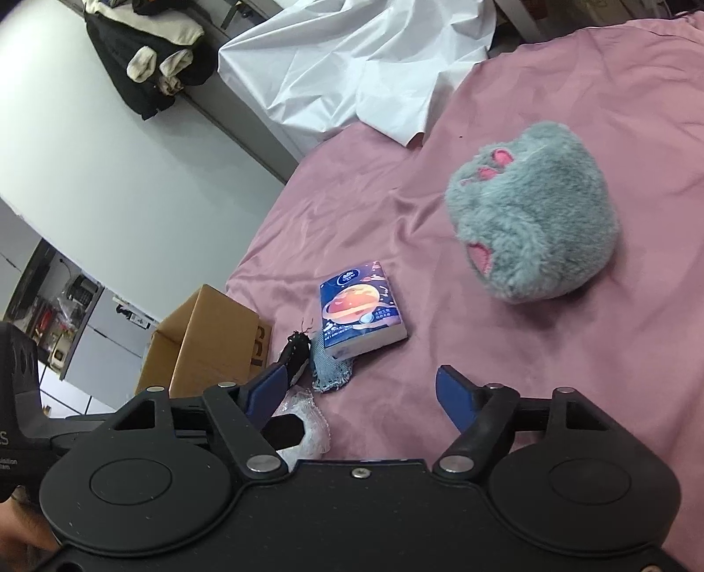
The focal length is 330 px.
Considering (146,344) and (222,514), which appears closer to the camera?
(222,514)

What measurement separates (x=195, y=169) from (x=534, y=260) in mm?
1531

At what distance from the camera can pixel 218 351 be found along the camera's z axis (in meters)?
0.282

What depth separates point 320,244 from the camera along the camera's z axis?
36.2cm

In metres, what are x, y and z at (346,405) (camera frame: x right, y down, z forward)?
(-0.009, 0.075, 0.205)

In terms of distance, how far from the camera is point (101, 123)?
3.093ft

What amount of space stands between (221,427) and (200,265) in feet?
4.678

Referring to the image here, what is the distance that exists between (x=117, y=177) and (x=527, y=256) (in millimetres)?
1499

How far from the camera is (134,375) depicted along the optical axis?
194.8cm

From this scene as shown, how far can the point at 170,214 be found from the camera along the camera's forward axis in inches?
48.04

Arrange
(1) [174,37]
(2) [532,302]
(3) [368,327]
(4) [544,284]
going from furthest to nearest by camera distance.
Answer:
(1) [174,37]
(3) [368,327]
(2) [532,302]
(4) [544,284]

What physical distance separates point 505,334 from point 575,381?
0.053m

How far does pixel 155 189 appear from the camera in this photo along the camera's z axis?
1166mm

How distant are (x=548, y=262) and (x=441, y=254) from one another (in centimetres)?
11.7

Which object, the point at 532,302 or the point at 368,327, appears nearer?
the point at 532,302

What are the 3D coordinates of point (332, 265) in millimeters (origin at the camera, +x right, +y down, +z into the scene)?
(-28, -25, 319)

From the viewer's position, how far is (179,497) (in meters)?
0.042

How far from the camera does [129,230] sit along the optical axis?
1.097 metres

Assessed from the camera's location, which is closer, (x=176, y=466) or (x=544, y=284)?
(x=176, y=466)

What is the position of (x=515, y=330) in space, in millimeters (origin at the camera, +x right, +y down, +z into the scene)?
(76, 20, 149)

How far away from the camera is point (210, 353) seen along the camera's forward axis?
0.275 metres

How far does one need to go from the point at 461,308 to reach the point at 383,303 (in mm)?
50

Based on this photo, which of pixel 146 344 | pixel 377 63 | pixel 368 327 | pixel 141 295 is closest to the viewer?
pixel 368 327
